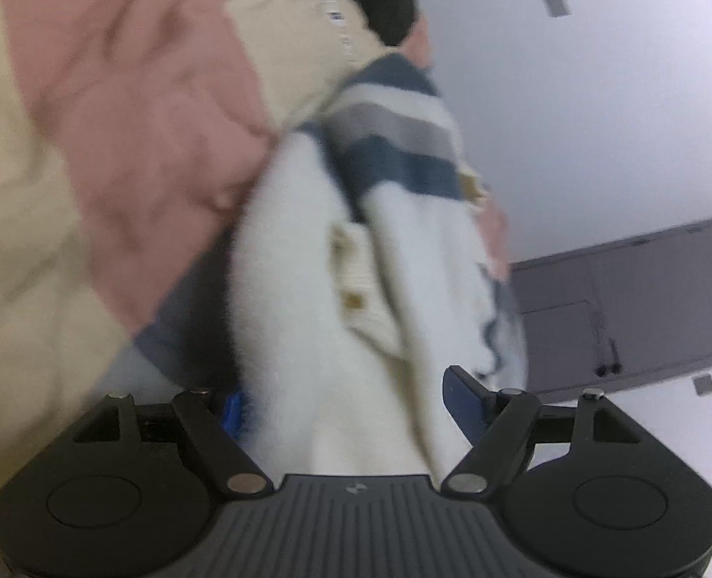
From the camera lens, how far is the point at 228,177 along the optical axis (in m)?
0.175

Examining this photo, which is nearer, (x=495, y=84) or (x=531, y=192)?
(x=495, y=84)

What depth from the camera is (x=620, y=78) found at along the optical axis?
1.189 metres

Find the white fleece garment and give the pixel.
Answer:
(309, 282)

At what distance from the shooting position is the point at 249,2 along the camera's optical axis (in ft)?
0.717

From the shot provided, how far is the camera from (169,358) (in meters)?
0.140

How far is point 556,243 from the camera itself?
6.183 ft

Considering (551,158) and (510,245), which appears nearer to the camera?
(551,158)

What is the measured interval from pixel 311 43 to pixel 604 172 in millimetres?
1821

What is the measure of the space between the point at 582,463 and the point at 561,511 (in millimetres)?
16

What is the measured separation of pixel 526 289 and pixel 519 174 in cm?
60.6

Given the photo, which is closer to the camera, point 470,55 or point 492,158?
point 470,55

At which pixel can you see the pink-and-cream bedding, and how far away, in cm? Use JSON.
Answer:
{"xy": [124, 137], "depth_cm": 10.9}

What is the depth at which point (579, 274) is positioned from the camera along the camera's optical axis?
5.649 ft

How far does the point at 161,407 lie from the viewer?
89 millimetres

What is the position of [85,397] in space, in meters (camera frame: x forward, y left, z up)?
(0.101, 0.094, -0.037)

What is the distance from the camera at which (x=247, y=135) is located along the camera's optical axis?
0.635 feet

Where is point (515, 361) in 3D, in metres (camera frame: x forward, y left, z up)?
(0.871, -0.402, -0.183)

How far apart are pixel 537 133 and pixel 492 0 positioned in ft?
2.213
